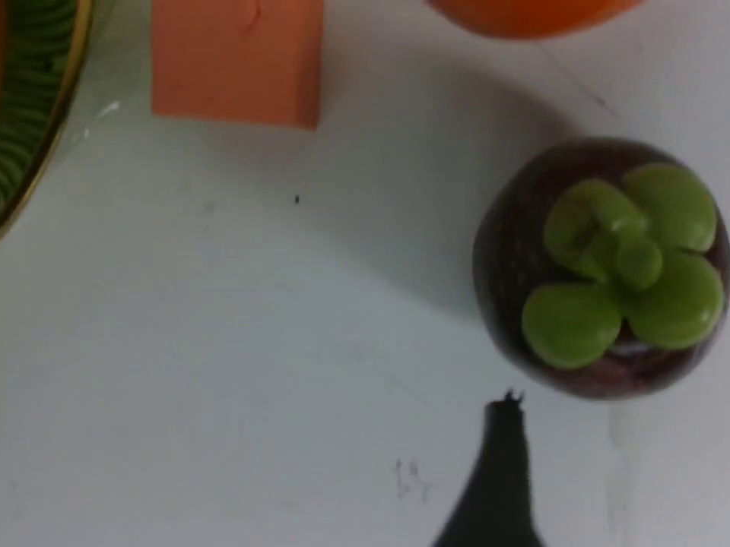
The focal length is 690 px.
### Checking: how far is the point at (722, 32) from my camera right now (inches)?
7.5 in

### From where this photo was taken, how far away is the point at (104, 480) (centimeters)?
23.3 cm

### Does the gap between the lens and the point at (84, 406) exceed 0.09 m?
yes

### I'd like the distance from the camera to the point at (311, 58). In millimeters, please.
190 mm

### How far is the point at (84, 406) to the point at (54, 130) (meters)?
0.094 m

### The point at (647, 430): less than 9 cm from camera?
no

